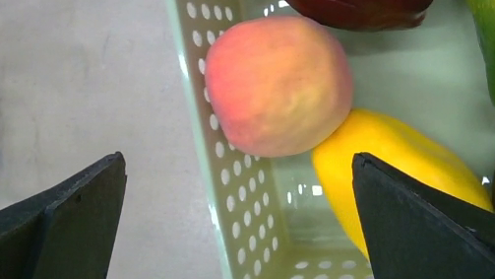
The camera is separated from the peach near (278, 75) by 19cm.
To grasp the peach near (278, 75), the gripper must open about 7cm.
